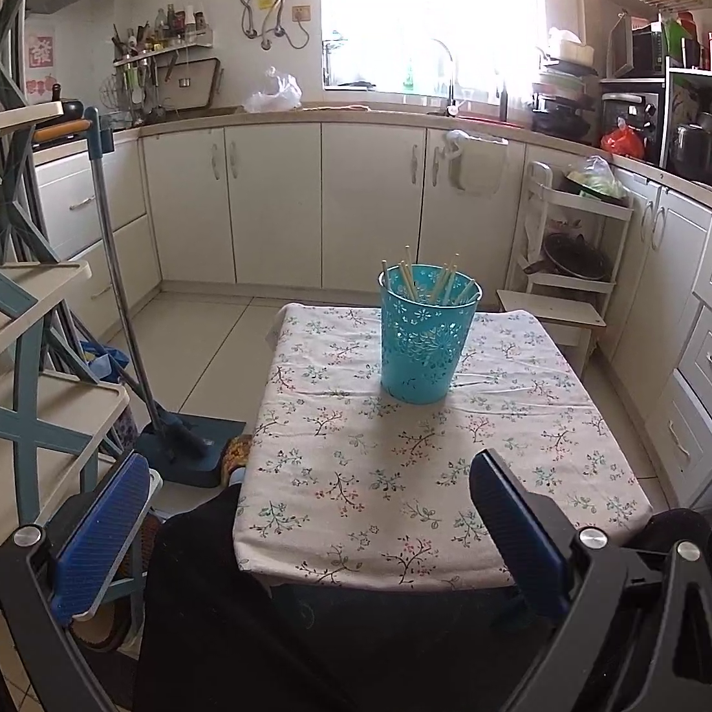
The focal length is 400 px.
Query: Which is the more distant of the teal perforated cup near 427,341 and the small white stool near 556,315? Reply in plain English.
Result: the small white stool
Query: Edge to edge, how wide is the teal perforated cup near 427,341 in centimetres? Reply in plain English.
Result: About 11.5 cm across.
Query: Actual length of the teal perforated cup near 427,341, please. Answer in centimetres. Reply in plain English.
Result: I'd say 19.8 cm.
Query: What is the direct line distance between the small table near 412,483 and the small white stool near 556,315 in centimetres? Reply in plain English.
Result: 96.9 cm or so.
